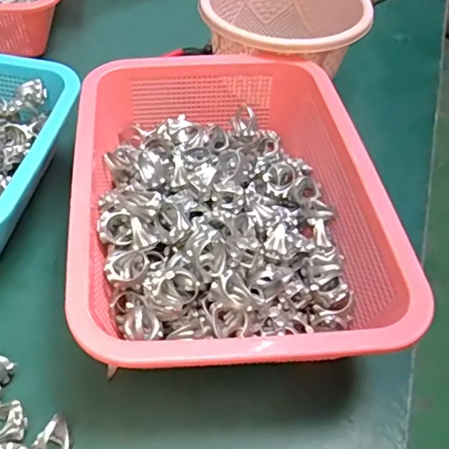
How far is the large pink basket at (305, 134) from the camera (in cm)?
36.6
